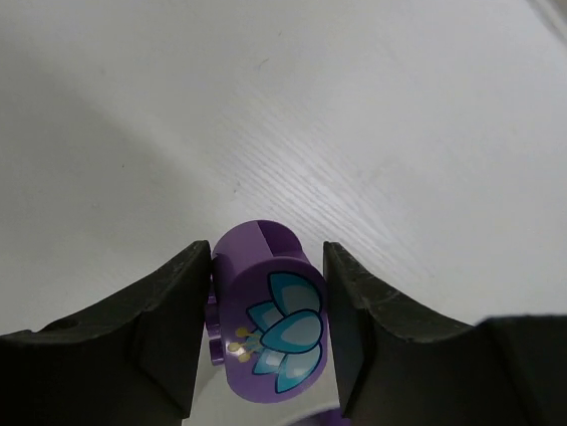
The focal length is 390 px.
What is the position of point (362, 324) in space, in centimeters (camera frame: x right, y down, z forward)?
(1.5, 2.2, 7.7)

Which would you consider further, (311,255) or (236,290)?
(311,255)

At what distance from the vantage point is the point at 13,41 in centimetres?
19.8

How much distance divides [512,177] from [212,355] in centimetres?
26.5

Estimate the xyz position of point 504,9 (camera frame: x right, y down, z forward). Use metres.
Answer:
(0.153, -0.141, 0.268)

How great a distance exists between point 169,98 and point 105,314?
0.554 ft

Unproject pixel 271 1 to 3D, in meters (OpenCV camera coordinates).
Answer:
(-0.007, -0.124, 0.227)

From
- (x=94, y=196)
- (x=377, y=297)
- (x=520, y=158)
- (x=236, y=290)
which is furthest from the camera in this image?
(x=520, y=158)

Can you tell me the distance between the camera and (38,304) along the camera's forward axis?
224 mm

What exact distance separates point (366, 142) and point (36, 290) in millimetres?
220

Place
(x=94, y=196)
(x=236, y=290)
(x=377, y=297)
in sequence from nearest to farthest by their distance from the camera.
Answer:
(x=377, y=297), (x=236, y=290), (x=94, y=196)

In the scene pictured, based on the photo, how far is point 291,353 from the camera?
134mm

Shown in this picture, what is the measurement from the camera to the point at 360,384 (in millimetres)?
80

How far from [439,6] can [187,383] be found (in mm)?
267

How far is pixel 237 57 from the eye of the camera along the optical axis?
228 mm

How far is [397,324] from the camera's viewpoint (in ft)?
0.24

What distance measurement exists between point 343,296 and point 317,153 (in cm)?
16.3

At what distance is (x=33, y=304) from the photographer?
224mm

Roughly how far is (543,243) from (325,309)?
26.7 cm

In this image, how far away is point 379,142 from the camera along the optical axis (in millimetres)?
261

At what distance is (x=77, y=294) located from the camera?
0.751 ft

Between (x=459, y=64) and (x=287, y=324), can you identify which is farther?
(x=459, y=64)

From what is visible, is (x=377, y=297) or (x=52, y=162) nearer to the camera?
(x=377, y=297)
